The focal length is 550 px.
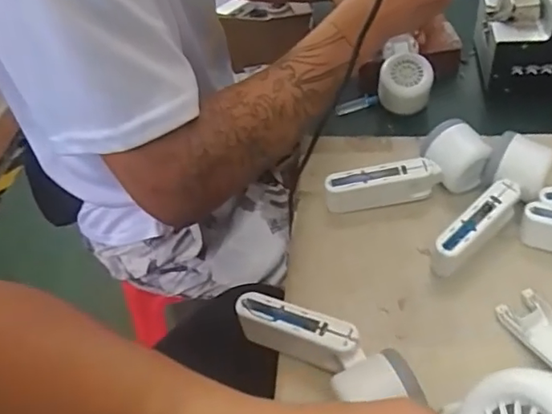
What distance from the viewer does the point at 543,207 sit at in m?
0.48

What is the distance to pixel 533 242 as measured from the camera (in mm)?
493

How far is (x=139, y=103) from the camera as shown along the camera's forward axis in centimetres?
45.0

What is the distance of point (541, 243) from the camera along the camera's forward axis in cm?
49.0

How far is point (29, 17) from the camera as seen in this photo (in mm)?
431

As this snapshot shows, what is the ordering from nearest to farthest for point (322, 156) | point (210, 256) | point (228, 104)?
1. point (228, 104)
2. point (322, 156)
3. point (210, 256)

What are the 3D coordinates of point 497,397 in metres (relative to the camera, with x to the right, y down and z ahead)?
(0.076, 0.064, 0.187)

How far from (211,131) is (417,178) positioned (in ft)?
0.65

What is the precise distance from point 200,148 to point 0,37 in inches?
7.03

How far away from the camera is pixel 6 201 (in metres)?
1.62

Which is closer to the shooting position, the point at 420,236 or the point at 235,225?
the point at 420,236

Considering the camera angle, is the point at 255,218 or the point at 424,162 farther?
the point at 255,218

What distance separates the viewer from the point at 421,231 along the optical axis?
1.714ft

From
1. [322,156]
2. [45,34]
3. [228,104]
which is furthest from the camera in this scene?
[322,156]

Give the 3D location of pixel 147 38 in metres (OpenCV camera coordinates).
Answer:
(-0.102, -0.137, 0.448)

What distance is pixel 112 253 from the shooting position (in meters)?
0.76

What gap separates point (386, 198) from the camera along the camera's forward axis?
53.4cm

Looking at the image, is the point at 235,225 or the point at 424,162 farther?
the point at 235,225

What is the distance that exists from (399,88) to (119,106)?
0.30m

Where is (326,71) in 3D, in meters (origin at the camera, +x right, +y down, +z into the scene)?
(0.049, -0.129, 0.515)

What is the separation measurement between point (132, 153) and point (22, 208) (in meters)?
1.30

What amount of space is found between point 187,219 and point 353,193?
158 millimetres

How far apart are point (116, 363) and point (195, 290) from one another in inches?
19.30
